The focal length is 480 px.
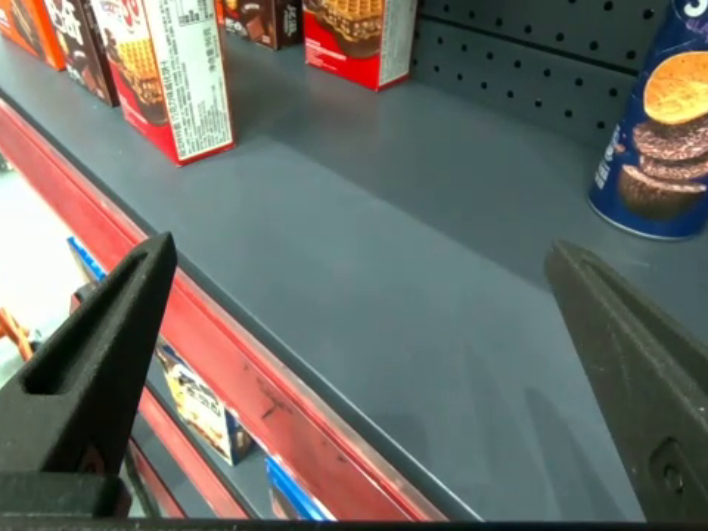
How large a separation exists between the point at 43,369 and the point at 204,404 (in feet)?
1.78

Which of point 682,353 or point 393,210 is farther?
point 393,210

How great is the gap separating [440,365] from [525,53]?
28.6 centimetres

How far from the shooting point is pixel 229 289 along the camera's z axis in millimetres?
284

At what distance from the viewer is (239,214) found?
0.33 meters

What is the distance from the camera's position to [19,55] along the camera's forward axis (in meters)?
0.51

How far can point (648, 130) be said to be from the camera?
0.30m

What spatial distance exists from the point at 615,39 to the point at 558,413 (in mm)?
280

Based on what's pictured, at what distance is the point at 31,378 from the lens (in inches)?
3.05

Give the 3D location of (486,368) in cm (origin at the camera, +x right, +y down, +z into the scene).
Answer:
(6.9, 5.3, 25.7)

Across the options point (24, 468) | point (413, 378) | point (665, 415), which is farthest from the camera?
point (413, 378)

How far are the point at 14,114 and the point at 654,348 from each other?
1.647 feet

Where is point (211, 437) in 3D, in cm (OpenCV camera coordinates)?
(-18.5, 22.4, 62.9)

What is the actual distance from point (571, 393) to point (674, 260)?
140mm

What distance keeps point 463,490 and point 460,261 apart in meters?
0.14

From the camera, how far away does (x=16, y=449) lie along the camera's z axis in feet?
0.22

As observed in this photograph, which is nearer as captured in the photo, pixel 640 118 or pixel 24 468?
pixel 24 468

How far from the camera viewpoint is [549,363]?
26.1 cm

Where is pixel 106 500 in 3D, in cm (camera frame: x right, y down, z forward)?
(-3.2, 3.1, 6.2)

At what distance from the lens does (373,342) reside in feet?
0.86

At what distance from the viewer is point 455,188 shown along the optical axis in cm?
36.1

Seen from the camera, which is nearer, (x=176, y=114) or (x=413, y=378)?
(x=413, y=378)

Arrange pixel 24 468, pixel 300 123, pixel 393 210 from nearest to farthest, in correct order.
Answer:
pixel 24 468 < pixel 393 210 < pixel 300 123
